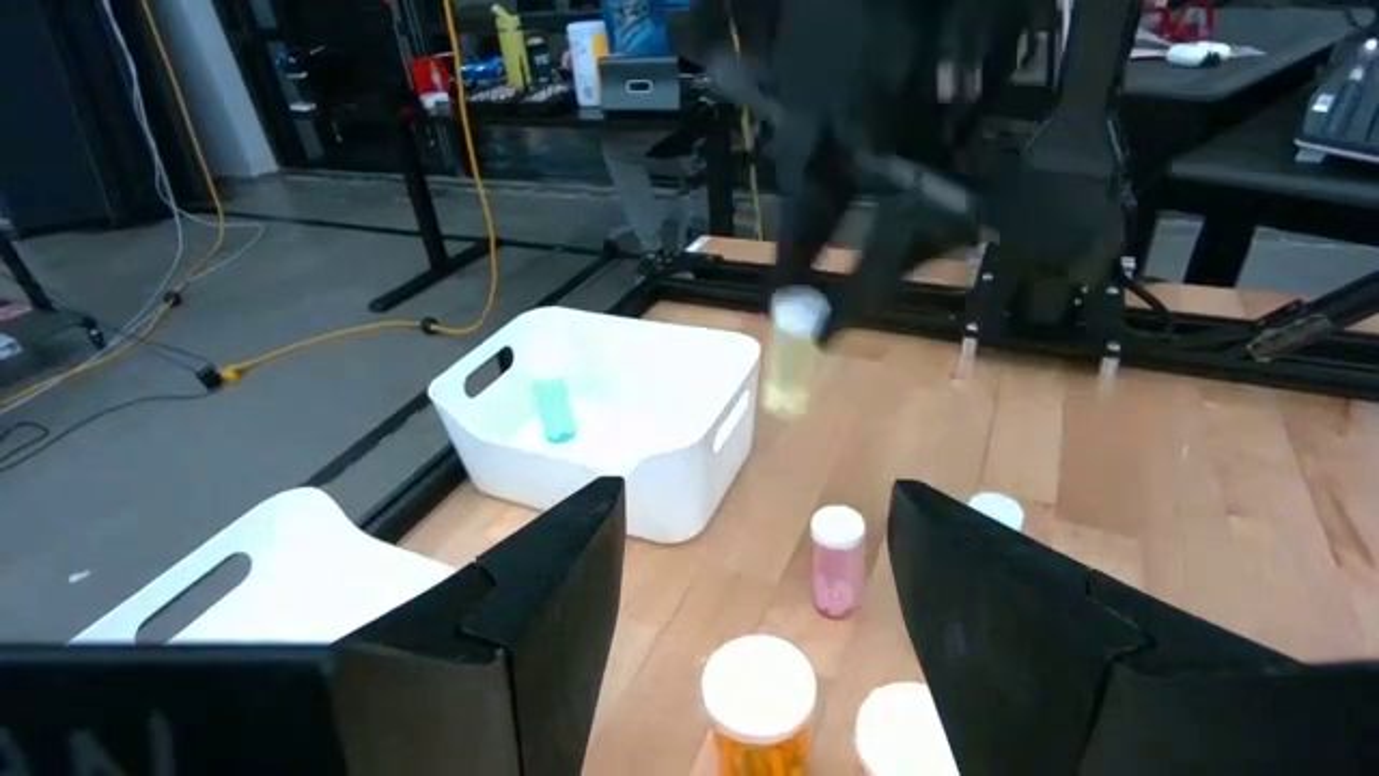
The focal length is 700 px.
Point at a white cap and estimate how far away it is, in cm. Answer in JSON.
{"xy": [759, 686], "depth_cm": 28.0}
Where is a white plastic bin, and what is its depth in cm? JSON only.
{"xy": [662, 376], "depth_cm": 52.6}
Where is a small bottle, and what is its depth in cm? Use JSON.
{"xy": [834, 527], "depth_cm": 35.8}
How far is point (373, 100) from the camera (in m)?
2.428
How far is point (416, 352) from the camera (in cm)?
256.4
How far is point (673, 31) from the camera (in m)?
2.059
